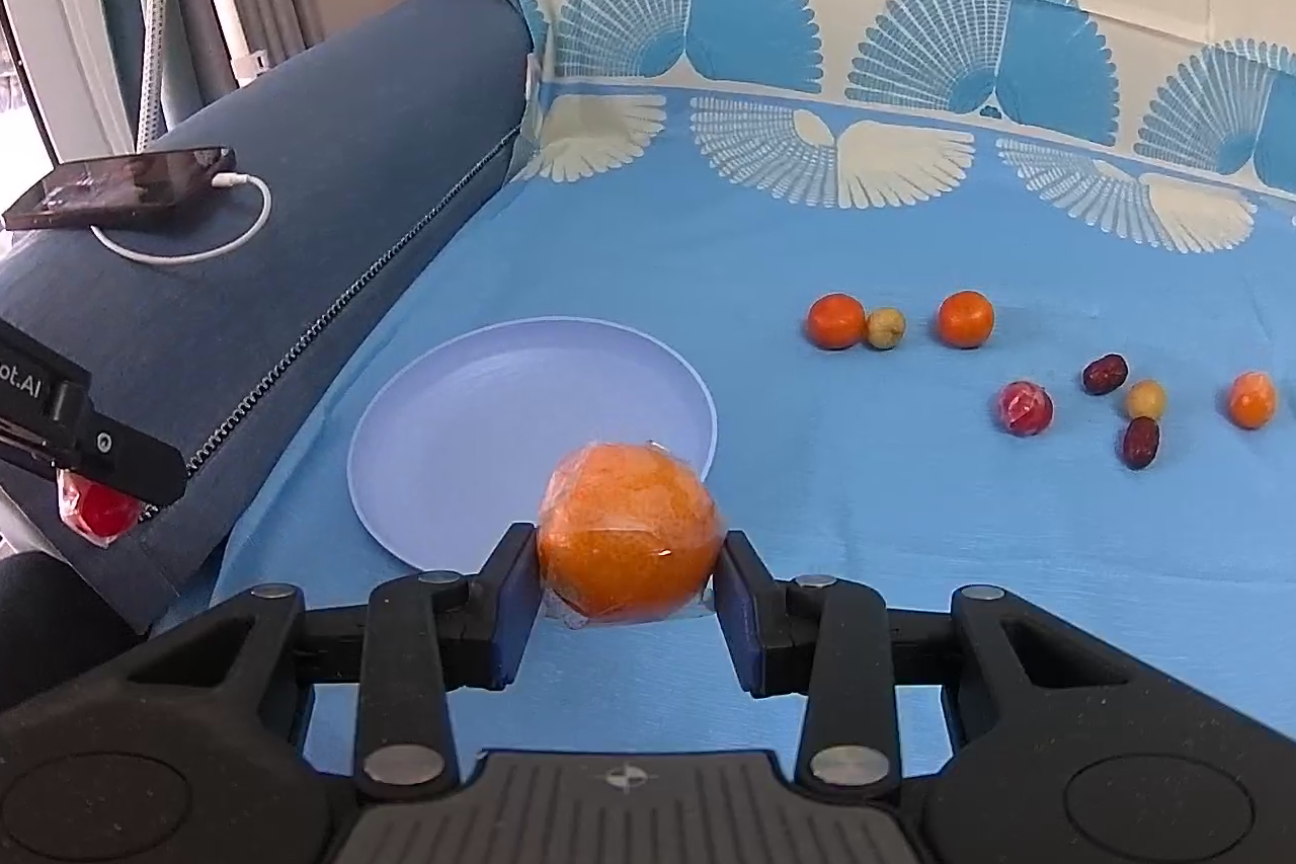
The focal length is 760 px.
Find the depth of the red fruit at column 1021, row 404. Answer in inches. 15.5 inches
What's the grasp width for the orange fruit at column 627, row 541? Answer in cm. 3.3 centimetres
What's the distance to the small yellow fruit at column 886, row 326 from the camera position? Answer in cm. 46.8 centimetres
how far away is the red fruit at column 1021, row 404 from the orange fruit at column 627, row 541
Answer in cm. 34.9 centimetres
